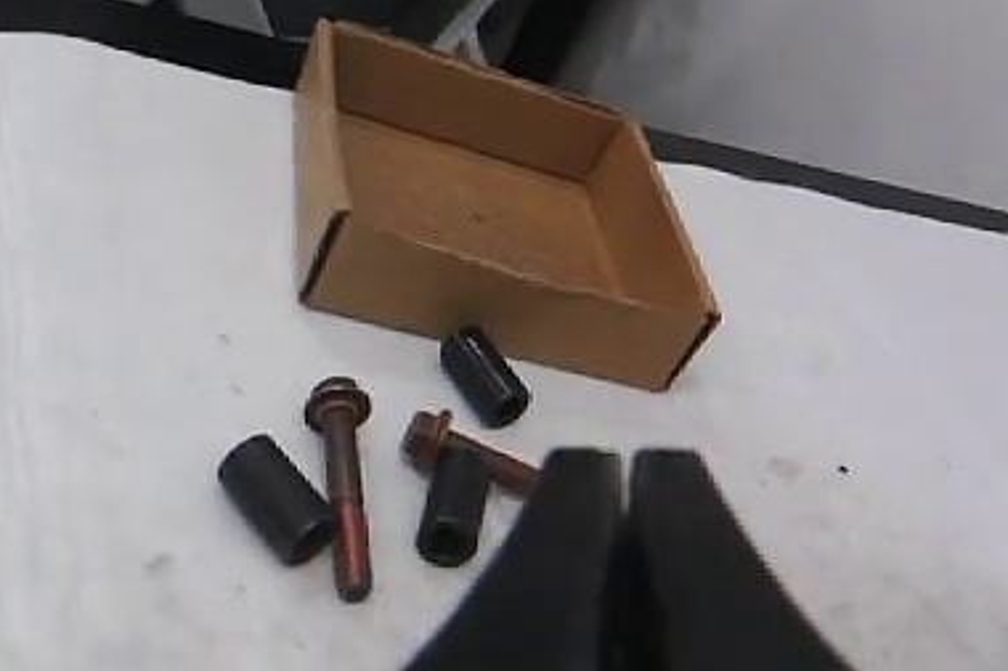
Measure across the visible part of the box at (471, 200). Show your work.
Physical size ≈ 15.9 cm
Edges: (299, 158), (693, 256)
Size in pixels = √((693 - 299)² + (256 - 158)²) = 406 px
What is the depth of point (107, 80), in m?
0.520
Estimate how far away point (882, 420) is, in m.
0.574
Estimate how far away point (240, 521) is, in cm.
36.0
